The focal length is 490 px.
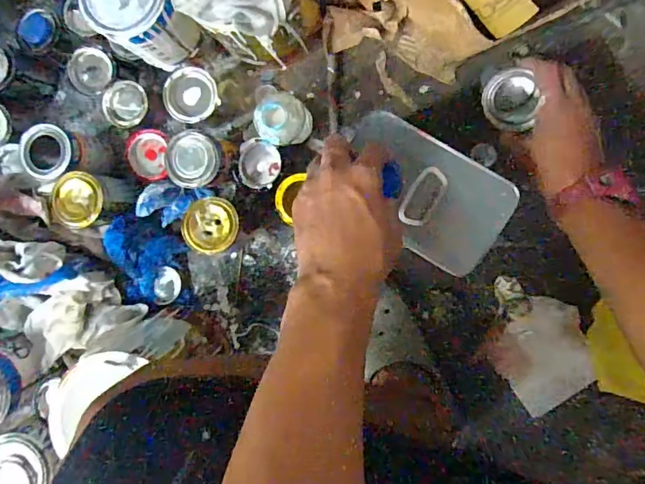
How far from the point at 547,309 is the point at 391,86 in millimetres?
383

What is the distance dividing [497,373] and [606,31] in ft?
1.629

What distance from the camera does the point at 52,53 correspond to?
2.199ft

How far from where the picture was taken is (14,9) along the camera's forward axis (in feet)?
2.172

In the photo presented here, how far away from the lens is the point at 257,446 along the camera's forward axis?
29.3 cm

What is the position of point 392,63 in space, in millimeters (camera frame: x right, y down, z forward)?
(101, -261, 690)

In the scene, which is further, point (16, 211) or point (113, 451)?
point (16, 211)

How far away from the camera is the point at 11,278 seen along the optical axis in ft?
2.048

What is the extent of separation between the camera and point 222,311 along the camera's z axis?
0.766 meters

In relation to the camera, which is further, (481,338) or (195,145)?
(481,338)

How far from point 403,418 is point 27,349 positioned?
21.49 inches

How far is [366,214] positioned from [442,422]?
427 millimetres

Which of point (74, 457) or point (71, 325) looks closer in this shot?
point (74, 457)

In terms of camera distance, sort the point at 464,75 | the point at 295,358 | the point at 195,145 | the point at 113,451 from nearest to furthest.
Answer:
the point at 295,358, the point at 113,451, the point at 195,145, the point at 464,75

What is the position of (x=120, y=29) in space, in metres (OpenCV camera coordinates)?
(-0.233, -0.245, 0.531)

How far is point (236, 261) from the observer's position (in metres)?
0.759

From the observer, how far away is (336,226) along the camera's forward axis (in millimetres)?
373

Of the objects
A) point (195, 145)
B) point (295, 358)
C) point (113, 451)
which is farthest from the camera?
point (195, 145)

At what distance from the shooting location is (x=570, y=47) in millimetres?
665

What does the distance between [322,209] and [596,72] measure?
538 millimetres

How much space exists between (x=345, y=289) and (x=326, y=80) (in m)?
0.440

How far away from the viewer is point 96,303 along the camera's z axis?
722 mm

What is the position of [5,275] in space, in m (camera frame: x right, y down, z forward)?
(-0.407, 0.041, 0.621)
